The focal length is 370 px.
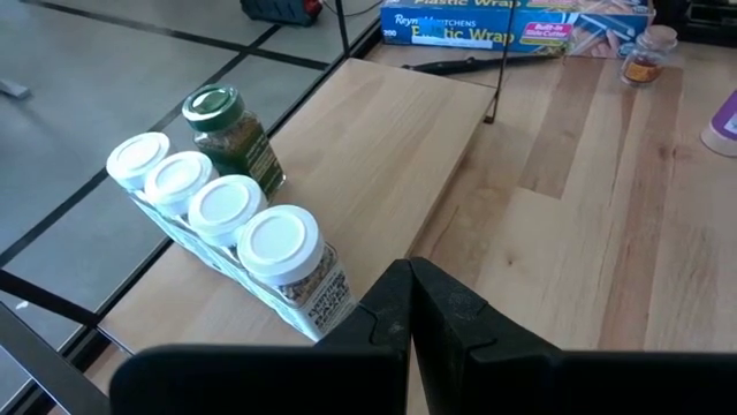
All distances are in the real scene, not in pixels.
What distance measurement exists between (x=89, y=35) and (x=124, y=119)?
1.24m

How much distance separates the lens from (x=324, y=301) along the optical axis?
0.746ft

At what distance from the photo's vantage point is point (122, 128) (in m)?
1.90

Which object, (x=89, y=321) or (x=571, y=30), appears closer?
(x=89, y=321)

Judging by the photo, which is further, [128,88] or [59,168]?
[128,88]

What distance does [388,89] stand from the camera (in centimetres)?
43.8

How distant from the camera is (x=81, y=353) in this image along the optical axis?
0.32 meters

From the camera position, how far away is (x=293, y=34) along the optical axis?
226.4 centimetres

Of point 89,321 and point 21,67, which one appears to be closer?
point 89,321

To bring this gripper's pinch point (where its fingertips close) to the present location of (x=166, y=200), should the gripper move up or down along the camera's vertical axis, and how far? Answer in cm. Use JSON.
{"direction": "up", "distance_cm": 2.5}

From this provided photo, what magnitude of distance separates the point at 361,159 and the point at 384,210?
68mm

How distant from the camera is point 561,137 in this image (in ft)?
1.38

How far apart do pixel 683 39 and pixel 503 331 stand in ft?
2.08

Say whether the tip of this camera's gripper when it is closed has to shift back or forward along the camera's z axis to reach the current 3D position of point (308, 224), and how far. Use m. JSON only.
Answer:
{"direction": "forward", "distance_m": 0.092}

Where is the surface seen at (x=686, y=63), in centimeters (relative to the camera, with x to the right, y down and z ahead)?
(40.0, -18.5, 46.6)

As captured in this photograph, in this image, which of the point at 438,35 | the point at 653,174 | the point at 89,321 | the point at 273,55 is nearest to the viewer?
the point at 89,321

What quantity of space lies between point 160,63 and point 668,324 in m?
2.68

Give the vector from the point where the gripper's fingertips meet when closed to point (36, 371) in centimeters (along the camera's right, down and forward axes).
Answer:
(-13.9, 4.3, 3.3)

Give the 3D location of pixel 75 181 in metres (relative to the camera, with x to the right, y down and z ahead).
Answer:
(-1.362, -0.132, 1.698)

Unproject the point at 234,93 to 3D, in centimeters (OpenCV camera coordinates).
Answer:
(-10.5, -8.9, 28.4)

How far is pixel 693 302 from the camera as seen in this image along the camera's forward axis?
29.6 cm

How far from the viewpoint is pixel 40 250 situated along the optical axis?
147.1cm

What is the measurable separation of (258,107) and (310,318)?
1800 mm

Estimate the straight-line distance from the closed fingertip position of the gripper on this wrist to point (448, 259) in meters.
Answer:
0.25

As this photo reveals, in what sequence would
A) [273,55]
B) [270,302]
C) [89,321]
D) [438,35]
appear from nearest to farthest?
[270,302]
[89,321]
[438,35]
[273,55]

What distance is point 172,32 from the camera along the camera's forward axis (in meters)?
2.49

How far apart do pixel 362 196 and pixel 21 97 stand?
288.1 cm
